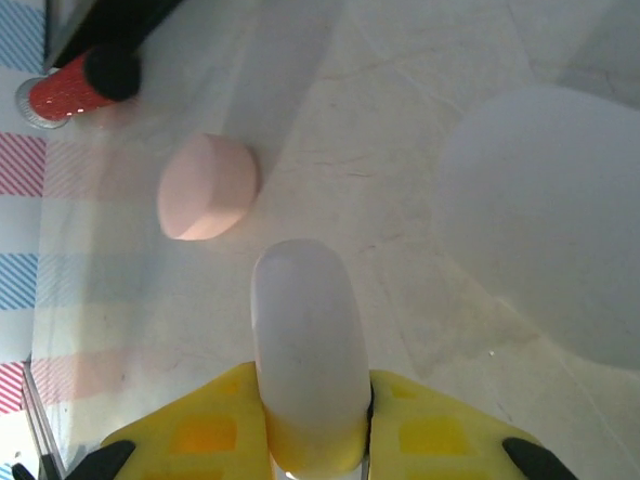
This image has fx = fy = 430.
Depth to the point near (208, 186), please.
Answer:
6.9 inches
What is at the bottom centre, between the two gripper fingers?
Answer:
It is a smooth, white, rounded oblong object held by the gripper.
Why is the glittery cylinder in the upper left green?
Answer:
It isn't green; the glittery cylinder there is red, with a black end.
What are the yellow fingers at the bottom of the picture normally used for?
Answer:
They are normally used for gripping and holding objects.
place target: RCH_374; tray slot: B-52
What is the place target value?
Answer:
The place target is RCH_374.
